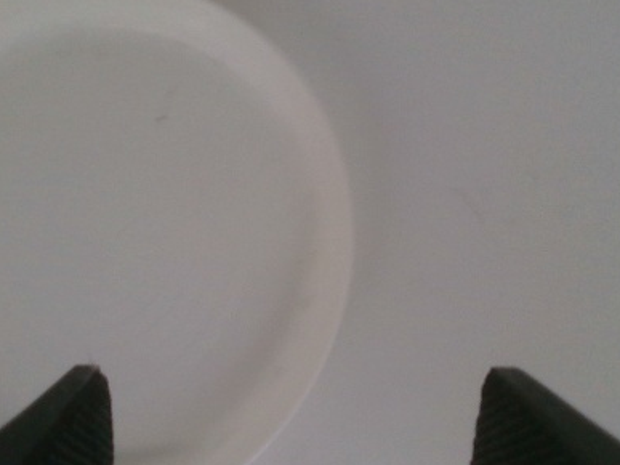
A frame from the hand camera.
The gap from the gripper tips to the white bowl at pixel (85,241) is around 6 in.
